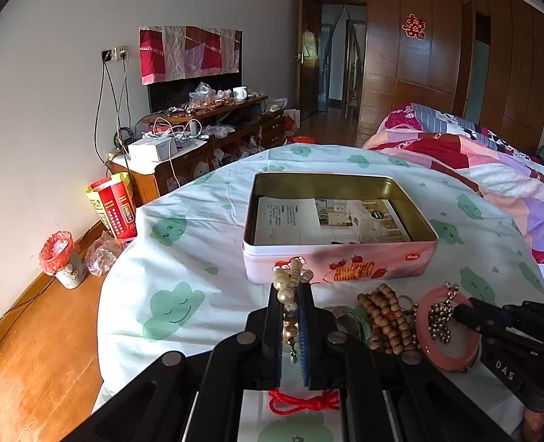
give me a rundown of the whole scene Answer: A bed with a white sheet printed with green leaves has an open box and a pile of beaded jewelry on it, with a dark gripper reaching in from the bottom edge. Behind it there's a cluttered wooden cabinet by a grey wall, with a cloth-draped screen above it. Wooden wardrobes and a doorway are at the back, and a couple of red containers are off to the left.
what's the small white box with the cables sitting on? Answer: It's on the dark wooden cabinet along the wall.
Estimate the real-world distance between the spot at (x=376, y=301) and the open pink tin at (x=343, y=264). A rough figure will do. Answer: 0.05 m
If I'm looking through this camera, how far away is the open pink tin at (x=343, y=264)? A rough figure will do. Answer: 0.21 m
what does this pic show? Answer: A dark gripper over a leaf-print bed holding a string of beads, with more beaded jewelry and an open pink and white box in a home bedroom.
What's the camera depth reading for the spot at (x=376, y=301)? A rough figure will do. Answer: 0.18 m
